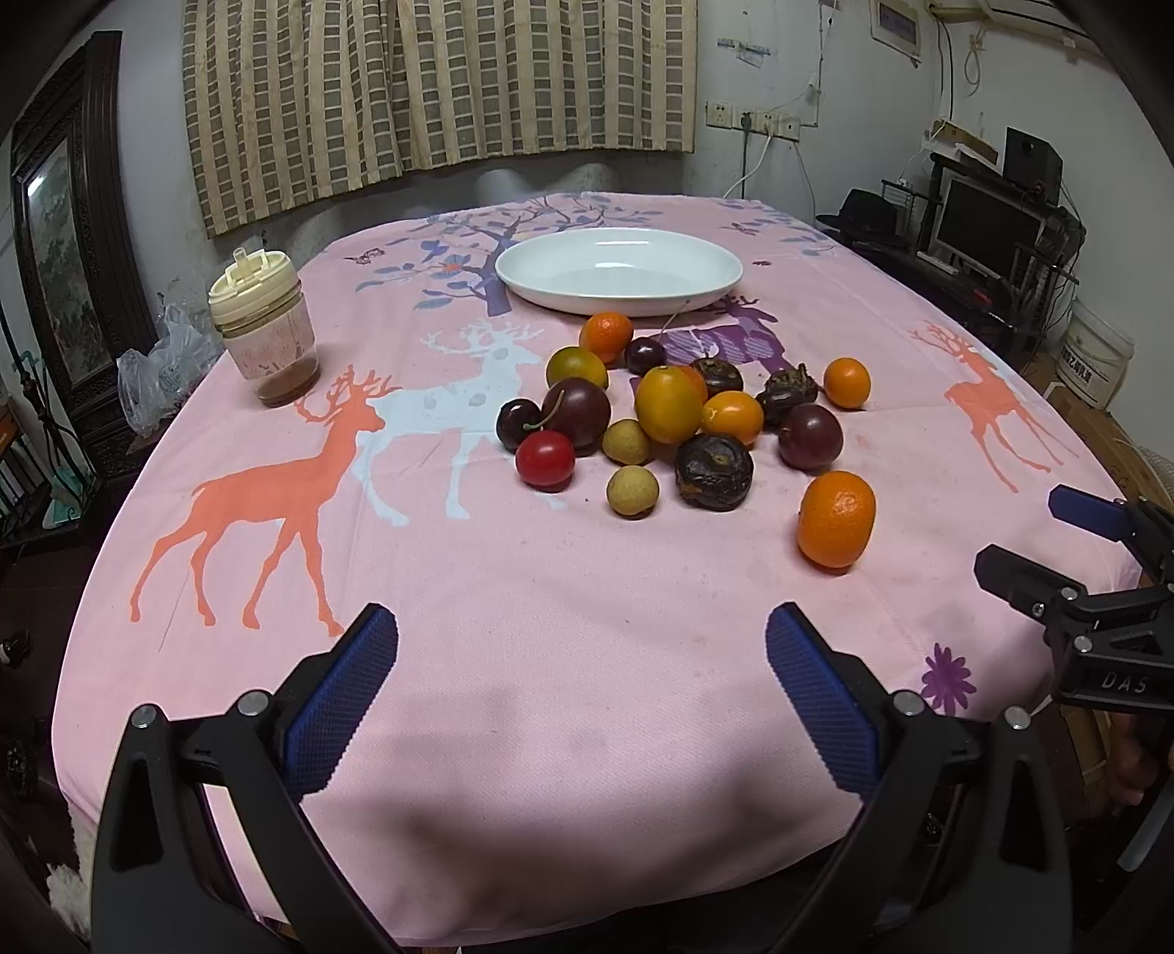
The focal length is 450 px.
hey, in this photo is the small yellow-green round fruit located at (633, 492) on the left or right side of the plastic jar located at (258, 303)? Right
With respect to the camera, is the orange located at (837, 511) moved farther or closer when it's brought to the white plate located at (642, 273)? Farther
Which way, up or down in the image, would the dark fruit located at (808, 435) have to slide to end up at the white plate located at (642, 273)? Up
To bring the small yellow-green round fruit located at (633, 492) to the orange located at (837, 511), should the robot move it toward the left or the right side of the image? Right
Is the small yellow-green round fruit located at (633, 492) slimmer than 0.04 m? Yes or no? Yes
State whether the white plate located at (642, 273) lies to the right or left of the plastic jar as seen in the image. Right
